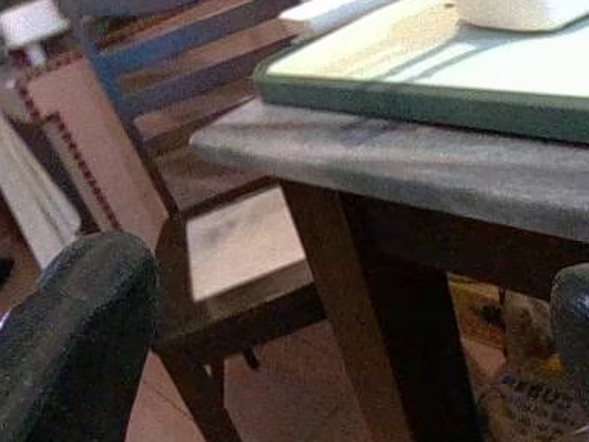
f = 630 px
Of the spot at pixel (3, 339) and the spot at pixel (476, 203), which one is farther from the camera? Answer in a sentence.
Out of the spot at pixel (476, 203) and the spot at pixel (3, 339), the one further from the camera is the spot at pixel (476, 203).
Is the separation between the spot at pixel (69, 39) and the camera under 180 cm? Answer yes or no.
Yes.
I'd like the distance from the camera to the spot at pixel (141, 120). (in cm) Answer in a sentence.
The camera is separated from the spot at pixel (141, 120) by 105.6 cm.
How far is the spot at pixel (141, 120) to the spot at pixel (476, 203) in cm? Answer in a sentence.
Going straight from the spot at pixel (141, 120) to the spot at pixel (476, 203) covers 87.8 cm.
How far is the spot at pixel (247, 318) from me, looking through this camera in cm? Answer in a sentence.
The spot at pixel (247, 318) is at a depth of 78.3 cm.
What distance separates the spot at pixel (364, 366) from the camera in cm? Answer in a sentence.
From where the picture was taken, the spot at pixel (364, 366) is about 51.0 cm away.
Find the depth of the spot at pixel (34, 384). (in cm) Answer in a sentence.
The camera sees the spot at pixel (34, 384) at a depth of 6.3 cm.
